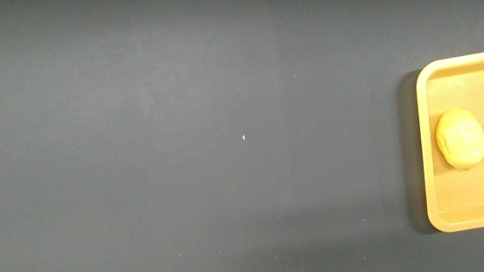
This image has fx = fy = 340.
Based on the photo, the length of the potato is estimated at 8.5 centimetres.
The potato near column 460, row 138 lies at a distance from the tray near column 453, row 205 of about 12.7 centimetres.
